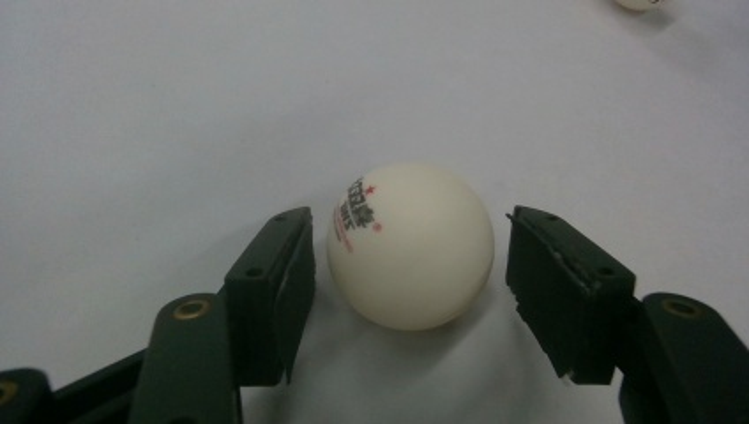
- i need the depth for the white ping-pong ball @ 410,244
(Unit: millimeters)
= 77
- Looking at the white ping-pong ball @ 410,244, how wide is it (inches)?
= 1.4
